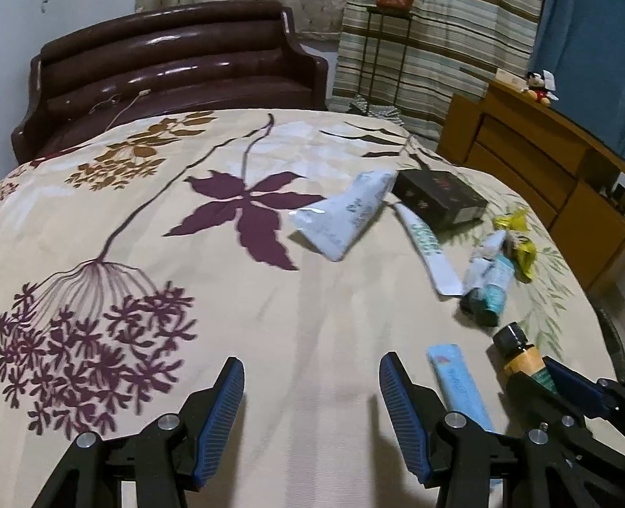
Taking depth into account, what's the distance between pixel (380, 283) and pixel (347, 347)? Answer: Close to 2.1 inches.
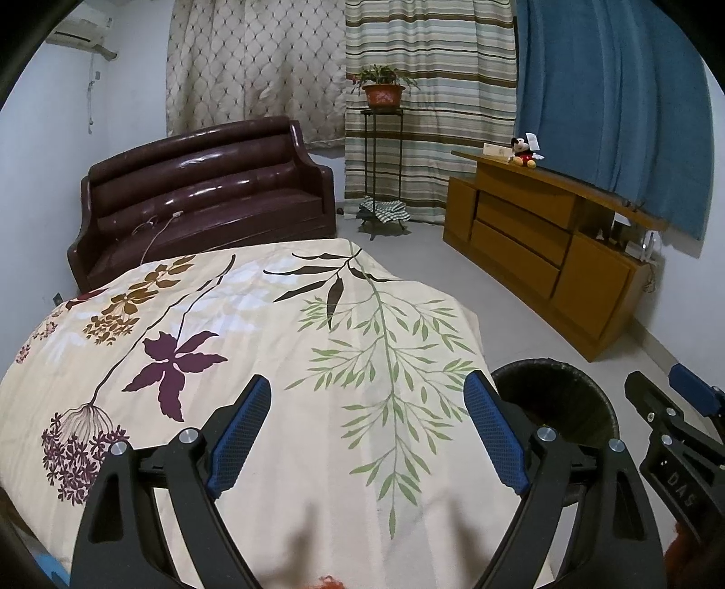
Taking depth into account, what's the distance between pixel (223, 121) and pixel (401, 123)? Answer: Close to 58.0 inches.
